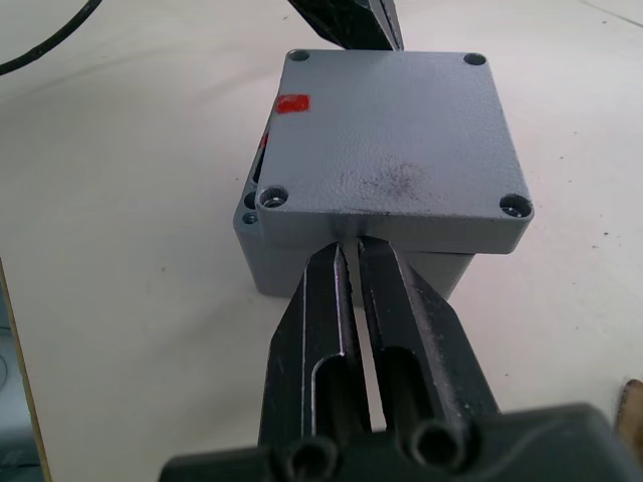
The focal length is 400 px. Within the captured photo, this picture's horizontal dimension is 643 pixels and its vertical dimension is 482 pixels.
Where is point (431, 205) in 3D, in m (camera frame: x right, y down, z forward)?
(0.025, -0.008, 0.092)

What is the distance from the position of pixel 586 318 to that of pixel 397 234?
0.10 m

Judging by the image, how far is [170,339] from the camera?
12.8 centimetres

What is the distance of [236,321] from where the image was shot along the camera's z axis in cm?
13.3

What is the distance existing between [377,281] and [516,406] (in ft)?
0.26

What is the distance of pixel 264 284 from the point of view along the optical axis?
5.21 inches

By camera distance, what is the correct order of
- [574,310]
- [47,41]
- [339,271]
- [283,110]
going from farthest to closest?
[47,41] > [574,310] > [283,110] > [339,271]

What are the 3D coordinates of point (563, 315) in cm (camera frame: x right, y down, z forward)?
(8.8, 2.8, 14.2)

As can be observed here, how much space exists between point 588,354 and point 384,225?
3.82 inches

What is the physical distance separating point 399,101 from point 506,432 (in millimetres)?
95

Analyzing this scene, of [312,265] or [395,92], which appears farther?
[395,92]

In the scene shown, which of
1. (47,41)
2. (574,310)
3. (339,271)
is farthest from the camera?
(47,41)

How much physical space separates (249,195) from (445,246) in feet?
0.18

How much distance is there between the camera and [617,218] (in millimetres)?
173

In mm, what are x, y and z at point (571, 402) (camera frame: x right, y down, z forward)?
(81, 53, 126)

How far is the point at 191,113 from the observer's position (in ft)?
0.63

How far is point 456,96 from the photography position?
4.59 inches

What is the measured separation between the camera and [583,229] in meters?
0.17

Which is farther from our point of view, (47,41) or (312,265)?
(47,41)

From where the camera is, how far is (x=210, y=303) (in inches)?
5.34

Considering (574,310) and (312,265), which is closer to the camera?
(312,265)

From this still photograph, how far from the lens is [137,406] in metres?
0.12
